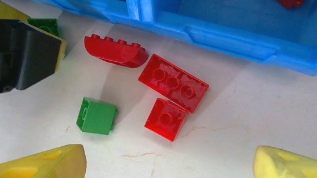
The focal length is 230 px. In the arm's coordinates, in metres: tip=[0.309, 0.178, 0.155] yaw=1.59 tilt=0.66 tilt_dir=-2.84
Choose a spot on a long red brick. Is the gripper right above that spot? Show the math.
Long red brick: at (173, 82)
Where the gripper would land: (198, 131)
Gap right in the image ≈ -0.023 m
Gap up in the image ≈ 0.047 m
Image right, in the arm's axes = (cos(yaw), sin(yaw)) = (cos(1.59), sin(1.59)) = (-0.019, 1.000)
Image up, in the arm's axes = (-sin(yaw), cos(yaw)) = (-1.000, -0.019)
Move = gap right × image right + gap up × image up = -0.023 × (-0.019, 1.000) + 0.047 × (-1.000, -0.019) = (-0.047, -0.024) m
Target = tip + move = (0.309, 0.178) + (-0.047, -0.024) = (0.262, 0.154) m
Length of the move = √((-0.047)² + (-0.024)²) = 0.053 m
Lined up (within 0.02 m)? 0.053 ≥ 0.02, so no
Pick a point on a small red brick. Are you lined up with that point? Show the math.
Small red brick: at (166, 119)
Where the gripper would land: (198, 131)
Gap right in the image ≈ -0.029 m
Gap up in the image ≈ 0.012 m
Image right, in the arm's axes = (cos(yaw), sin(yaw)) = (cos(1.59), sin(1.59)) = (-0.019, 1.000)
Image up, in the arm's axes = (-sin(yaw), cos(yaw)) = (-1.000, -0.019)
Move = gap right × image right + gap up × image up = -0.029 × (-0.019, 1.000) + 0.012 × (-1.000, -0.019) = (-0.011, -0.029) m
Target = tip + move = (0.309, 0.178) + (-0.011, -0.029) = (0.298, 0.149) m
Length of the move = √((-0.011)² + (-0.029)²) = 0.031 m
Lined up (within 0.02 m)? 0.031 ≥ 0.02, so no
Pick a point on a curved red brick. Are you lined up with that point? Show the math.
Curved red brick: at (115, 49)
Where the gripper would land: (198, 131)
Gap right in the image ≈ -0.079 m
Gap up in the image ≈ 0.080 m
Image right, in the arm's axes = (cos(yaw), sin(yaw)) = (cos(1.59), sin(1.59)) = (-0.019, 1.000)
Image up, in the arm's axes = (-sin(yaw), cos(yaw)) = (-1.000, -0.019)
Move = gap right × image right + gap up × image up = -0.079 × (-0.019, 1.000) + 0.080 × (-1.000, -0.019) = (-0.078, -0.081) m
Target = tip + move = (0.309, 0.178) + (-0.078, -0.081) = (0.231, 0.097) m
Length of the move = √((-0.078)² + (-0.081)²) = 0.112 m
Lined up (within 0.02 m)? 0.112 ≥ 0.02, so no
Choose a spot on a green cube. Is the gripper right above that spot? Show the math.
Green cube: at (97, 115)
Where the gripper would land: (198, 131)
Gap right in the image ≈ -0.100 m
Gap up in the image ≈ 0.014 m
Image right, in the arm's axes = (cos(yaw), sin(yaw)) = (cos(1.59), sin(1.59)) = (-0.019, 1.000)
Image up, in the arm's axes = (-sin(yaw), cos(yaw)) = (-1.000, -0.019)
Move = gap right × image right + gap up × image up = -0.100 × (-0.019, 1.000) + 0.014 × (-1.000, -0.019) = (-0.012, -0.100) m
Target = tip + move = (0.309, 0.178) + (-0.012, -0.100) = (0.297, 0.078) m
Length of the move = √((-0.012)² + (-0.100)²) = 0.101 m
Lined up (within 0.02 m)? 0.101 ≥ 0.02, so no
